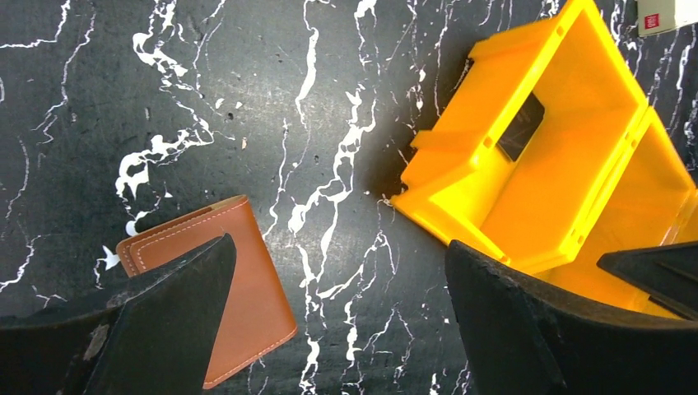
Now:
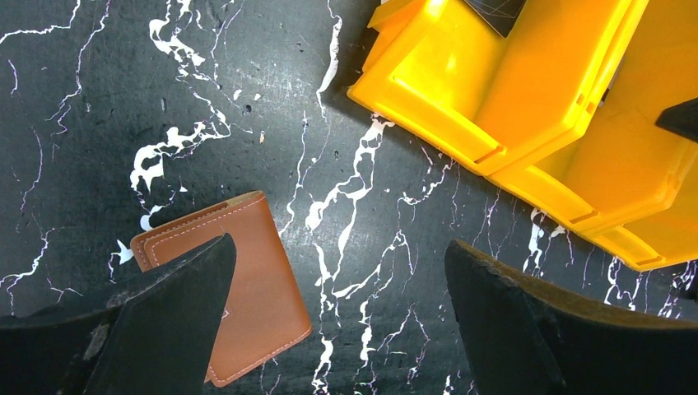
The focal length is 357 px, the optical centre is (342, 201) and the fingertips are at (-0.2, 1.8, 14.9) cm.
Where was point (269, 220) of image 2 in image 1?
[253, 223]
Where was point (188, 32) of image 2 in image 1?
[170, 45]
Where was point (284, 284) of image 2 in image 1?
[269, 286]
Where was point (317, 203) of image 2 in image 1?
[299, 206]
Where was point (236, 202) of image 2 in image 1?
[220, 206]
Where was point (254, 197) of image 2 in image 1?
[238, 200]
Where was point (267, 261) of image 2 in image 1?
[251, 263]
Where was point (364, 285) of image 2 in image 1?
[347, 286]
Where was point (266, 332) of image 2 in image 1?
[252, 333]
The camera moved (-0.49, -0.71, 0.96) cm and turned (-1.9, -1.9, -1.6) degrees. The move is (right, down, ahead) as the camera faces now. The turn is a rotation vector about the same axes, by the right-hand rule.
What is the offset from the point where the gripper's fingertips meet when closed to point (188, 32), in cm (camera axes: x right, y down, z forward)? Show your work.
Same point in image 1: (170, 45)
Lens distortion: small
Without the rotation = (170, 45) rotated by (1.9, 1.9, 1.6) degrees = (186, 29)
Shift in y = 29 - 32 = -3 px, too small to triangulate
Depth by eye ~ 19.6 cm
Right of the camera ~ -8.6 cm
Down from the camera ~ -9.4 cm
From the fingertips = (right, down, depth) - fingertips = (-8.6, -9.4, 19.6) - (-0.2, 1.8, 14.9) = (-8.4, -11.2, 4.7) cm
Between the fingers? no
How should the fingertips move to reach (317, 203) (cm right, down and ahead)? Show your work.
Same point in image 1: (299, 206)
Lens distortion: small
Without the rotation = (299, 206) rotated by (1.9, 1.9, 1.6) degrees = (311, 193)
Shift in y = 193 - 203 = -10 px
Pixels from centre = 193 - 201 = -8 px
Depth = (focal length * move down - pixels from centre * move ahead) / shift = (357 * (-0.71) - (-8) * 0.96) / (-10) = (-253.47 - (-7.68)) / (-10) = -245.79 / (-10) = 24.6 cm
Right of the camera = (x - centre x) * depth / focal length = (317 - 342) * 24.6 / 357 = -1.7 cm
Down from the camera = (y - centre y) * depth / focal length = (203 - 201) * 24.6 / 357 = 0.1 cm
From the fingertips = (right, down, depth) - fingertips = (-1.7, 0.1, 24.6) - (-0.2, 1.8, 14.9) = (-1.5, -1.7, 9.7) cm
Between the fingers? no
